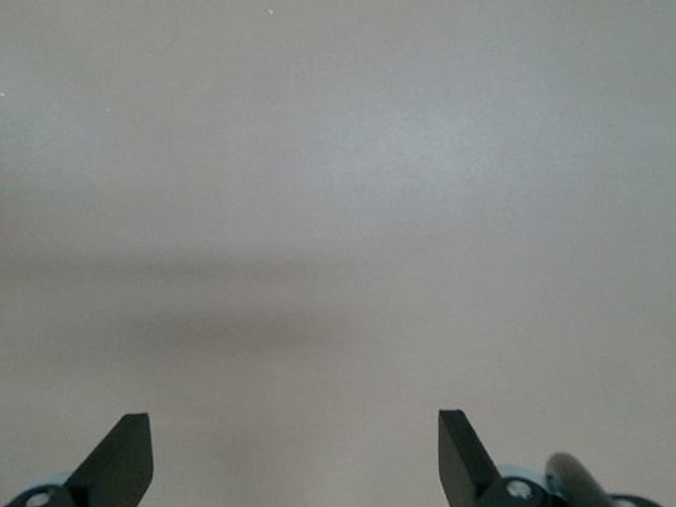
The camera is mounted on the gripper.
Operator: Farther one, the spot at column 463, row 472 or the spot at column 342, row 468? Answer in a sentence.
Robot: Of the spot at column 463, row 472 and the spot at column 342, row 468, the one with the larger depth is the spot at column 342, row 468.
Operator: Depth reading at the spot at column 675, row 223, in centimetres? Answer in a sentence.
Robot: The spot at column 675, row 223 sits 62.0 cm from the camera.
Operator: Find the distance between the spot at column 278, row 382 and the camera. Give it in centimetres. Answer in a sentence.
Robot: The range from the camera to the spot at column 278, row 382 is 65.3 cm.
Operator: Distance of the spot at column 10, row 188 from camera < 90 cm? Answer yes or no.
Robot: Yes
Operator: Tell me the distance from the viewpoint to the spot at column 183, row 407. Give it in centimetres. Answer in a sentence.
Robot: From where the picture was taken, the spot at column 183, row 407 is about 66.0 cm away.
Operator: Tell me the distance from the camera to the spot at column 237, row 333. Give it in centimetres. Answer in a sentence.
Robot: Along the camera's viewing axis, the spot at column 237, row 333 is 64.6 cm out.
